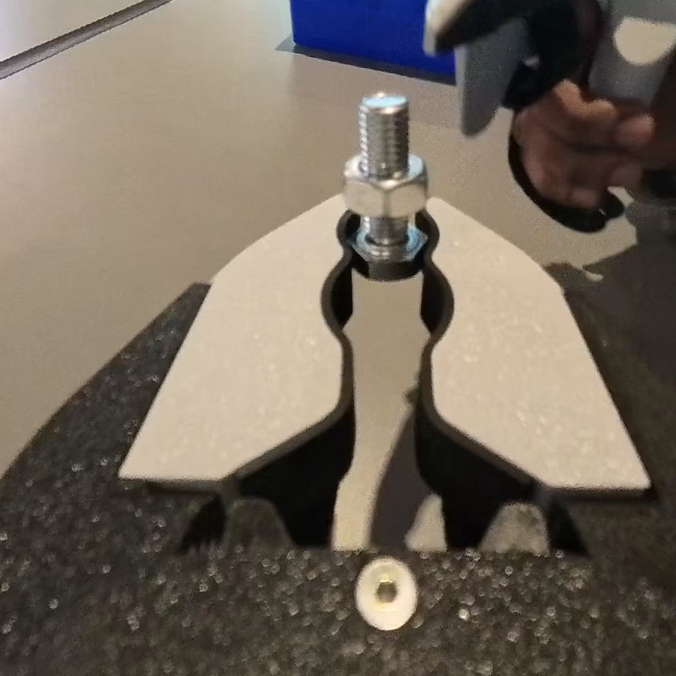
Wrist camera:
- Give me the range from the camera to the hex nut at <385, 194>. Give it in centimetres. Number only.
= 9.7
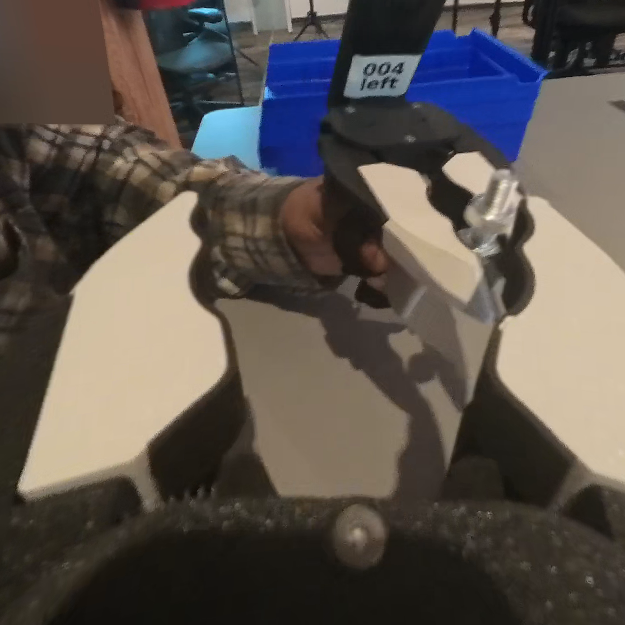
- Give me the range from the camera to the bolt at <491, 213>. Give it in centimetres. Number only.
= 16.0
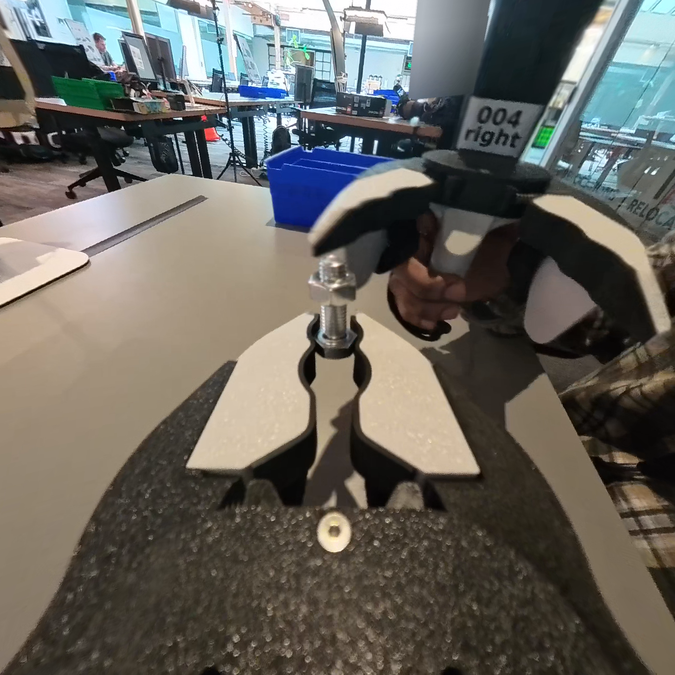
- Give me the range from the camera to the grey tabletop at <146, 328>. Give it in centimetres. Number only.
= 29.1
